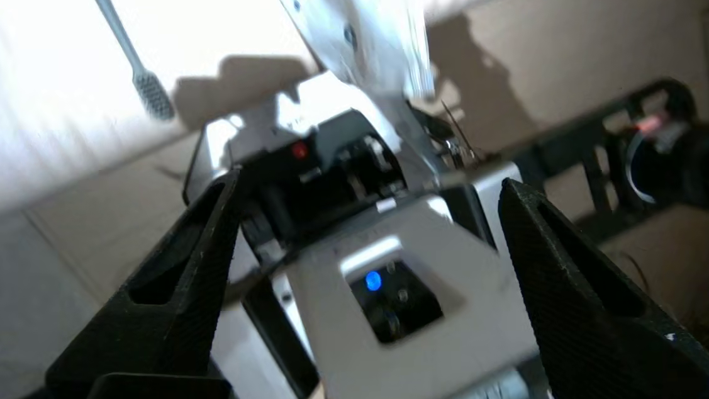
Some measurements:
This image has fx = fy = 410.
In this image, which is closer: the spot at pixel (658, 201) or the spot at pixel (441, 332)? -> spot at pixel (441, 332)
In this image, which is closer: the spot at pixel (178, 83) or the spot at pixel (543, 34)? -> spot at pixel (178, 83)
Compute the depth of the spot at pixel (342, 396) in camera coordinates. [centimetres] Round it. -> 22
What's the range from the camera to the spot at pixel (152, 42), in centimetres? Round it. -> 20
